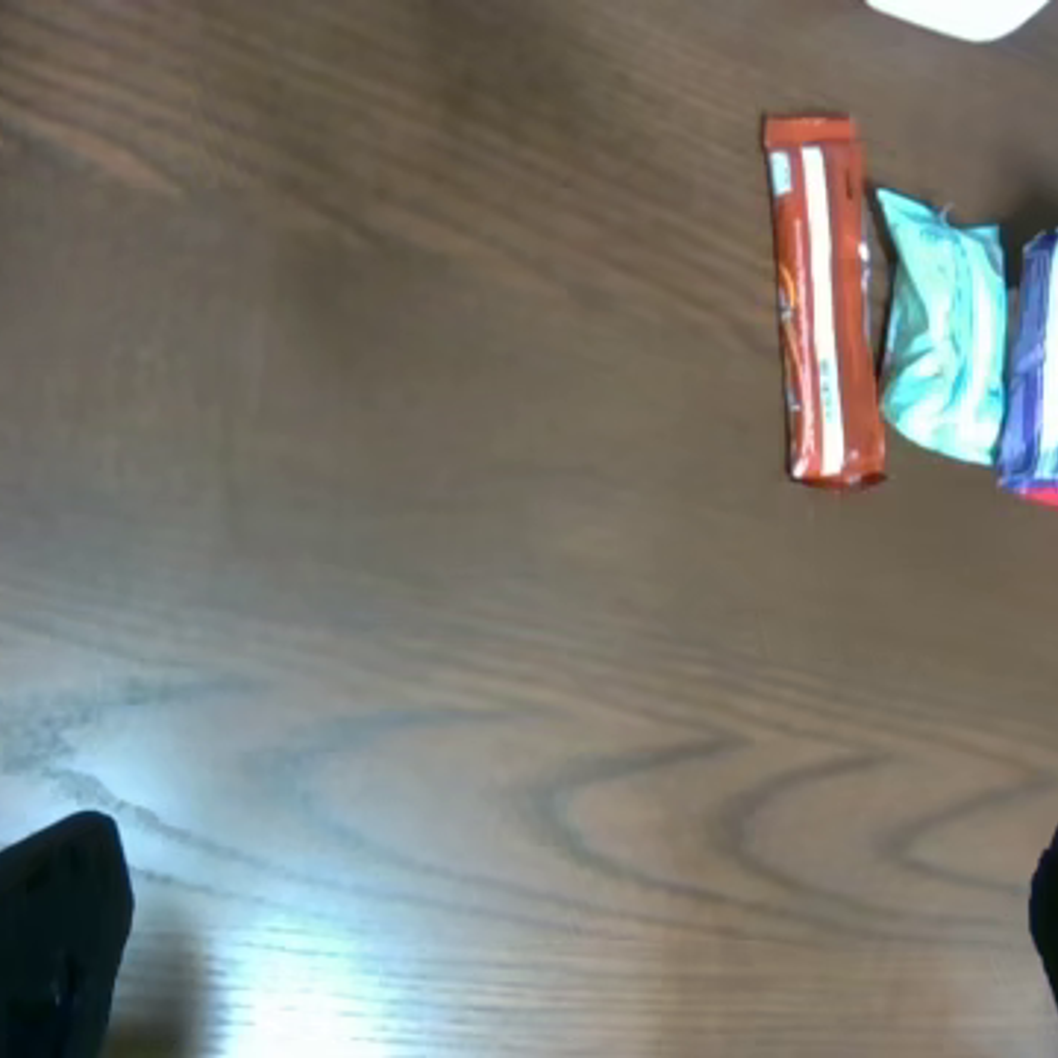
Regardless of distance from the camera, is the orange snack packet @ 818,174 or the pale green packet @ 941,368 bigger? the orange snack packet
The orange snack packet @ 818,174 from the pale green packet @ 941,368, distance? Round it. approx 4 inches
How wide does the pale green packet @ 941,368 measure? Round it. Looks like 2 inches.
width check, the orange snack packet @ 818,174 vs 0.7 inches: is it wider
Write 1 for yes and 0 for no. 1
